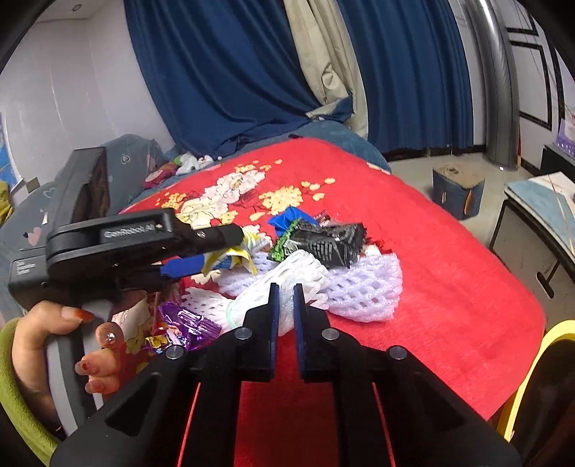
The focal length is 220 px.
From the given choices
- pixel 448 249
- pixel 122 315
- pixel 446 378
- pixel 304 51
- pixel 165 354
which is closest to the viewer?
pixel 165 354

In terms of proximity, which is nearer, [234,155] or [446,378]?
[446,378]

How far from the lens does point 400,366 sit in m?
0.06

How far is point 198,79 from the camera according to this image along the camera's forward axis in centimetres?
119.6

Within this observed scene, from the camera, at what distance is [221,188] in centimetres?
45.9

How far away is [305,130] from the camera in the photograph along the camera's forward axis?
3.943 feet

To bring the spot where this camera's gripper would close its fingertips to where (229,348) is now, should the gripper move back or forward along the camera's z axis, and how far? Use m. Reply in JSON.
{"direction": "back", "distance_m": 0.059}

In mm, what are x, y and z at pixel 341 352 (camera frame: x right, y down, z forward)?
(20, 41, 68)

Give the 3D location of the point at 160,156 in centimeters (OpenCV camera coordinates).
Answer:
(-105.6, -67.3, 154.9)

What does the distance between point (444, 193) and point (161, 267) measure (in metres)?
1.29

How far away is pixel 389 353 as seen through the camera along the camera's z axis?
0.07m

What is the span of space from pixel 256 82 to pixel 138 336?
5.480 ft

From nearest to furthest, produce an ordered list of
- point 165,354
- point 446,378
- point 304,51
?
point 165,354, point 446,378, point 304,51

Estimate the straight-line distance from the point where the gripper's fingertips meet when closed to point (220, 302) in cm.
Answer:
5.9

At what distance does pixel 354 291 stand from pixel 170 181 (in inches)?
51.68

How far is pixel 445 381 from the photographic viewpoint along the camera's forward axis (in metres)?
0.09

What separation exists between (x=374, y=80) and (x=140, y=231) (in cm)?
180.9

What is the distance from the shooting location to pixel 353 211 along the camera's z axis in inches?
10.85

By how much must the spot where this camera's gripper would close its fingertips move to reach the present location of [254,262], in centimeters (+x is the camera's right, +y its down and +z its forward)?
(-2.7, -1.4, 5.2)

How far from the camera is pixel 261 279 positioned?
0.486ft

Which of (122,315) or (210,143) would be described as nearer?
(122,315)

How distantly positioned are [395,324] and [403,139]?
188.2cm

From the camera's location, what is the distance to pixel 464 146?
4.691 ft

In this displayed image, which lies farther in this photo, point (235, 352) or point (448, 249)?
point (448, 249)

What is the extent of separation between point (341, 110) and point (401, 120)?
1.939ft

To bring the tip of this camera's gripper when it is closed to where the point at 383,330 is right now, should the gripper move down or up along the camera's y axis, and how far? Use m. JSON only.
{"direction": "down", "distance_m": 0.034}

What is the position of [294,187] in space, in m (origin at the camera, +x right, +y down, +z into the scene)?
(0.015, -0.083, 0.368)
